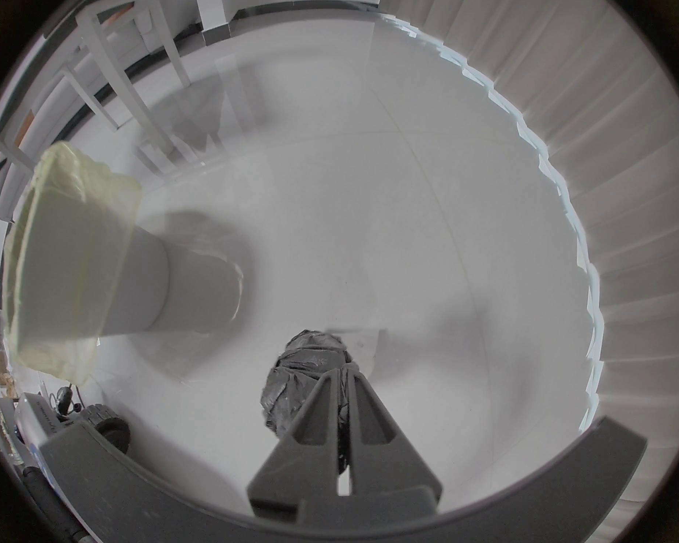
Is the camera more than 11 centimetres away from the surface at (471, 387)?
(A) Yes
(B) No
(A) Yes
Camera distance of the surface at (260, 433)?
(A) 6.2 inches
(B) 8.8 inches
(B) 8.8 inches
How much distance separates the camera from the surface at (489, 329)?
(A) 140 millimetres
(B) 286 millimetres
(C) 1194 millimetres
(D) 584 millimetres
(B) 286 millimetres
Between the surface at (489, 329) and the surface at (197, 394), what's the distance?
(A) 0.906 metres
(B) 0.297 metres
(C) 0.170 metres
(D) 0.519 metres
(D) 0.519 metres
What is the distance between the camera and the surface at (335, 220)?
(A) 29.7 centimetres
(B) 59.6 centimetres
(A) 29.7 centimetres
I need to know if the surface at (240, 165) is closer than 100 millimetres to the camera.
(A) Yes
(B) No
(B) No
